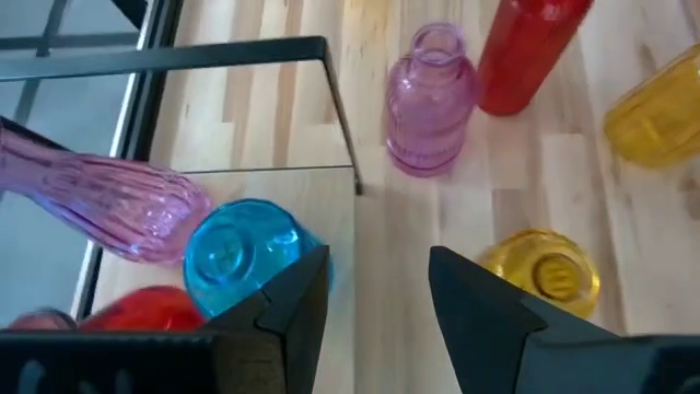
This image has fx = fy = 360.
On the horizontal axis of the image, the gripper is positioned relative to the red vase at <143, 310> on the right.
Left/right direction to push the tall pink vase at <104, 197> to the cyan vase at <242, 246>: right.
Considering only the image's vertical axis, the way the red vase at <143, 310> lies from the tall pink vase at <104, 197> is down.
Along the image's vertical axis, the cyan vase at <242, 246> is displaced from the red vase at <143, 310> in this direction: up.
